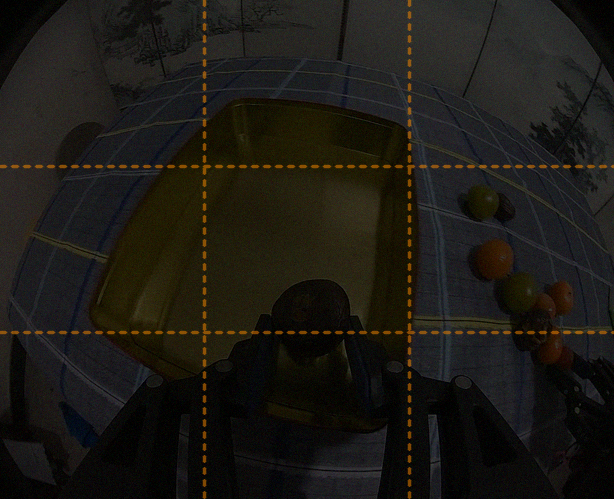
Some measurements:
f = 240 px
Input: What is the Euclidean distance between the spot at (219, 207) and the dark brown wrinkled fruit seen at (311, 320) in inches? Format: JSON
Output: {"result_in": 5.2}
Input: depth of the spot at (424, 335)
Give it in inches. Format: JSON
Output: {"result_in": 5.7}
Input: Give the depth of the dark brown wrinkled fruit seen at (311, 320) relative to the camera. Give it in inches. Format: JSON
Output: {"result_in": 4.0}
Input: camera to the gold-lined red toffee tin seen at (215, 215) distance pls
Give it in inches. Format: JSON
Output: {"result_in": 7.1}
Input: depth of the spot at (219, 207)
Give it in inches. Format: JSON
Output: {"result_in": 7.3}
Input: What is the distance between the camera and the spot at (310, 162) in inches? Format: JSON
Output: {"result_in": 8.4}
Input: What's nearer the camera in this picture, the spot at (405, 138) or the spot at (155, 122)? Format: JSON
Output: {"result": "spot at (405, 138)"}
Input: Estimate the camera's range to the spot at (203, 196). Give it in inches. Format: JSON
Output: {"result_in": 7.4}
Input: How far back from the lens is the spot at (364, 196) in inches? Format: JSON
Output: {"result_in": 7.8}
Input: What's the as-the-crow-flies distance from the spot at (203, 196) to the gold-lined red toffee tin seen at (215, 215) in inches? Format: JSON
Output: {"result_in": 1.1}
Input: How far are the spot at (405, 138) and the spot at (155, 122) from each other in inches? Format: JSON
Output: {"result_in": 13.8}
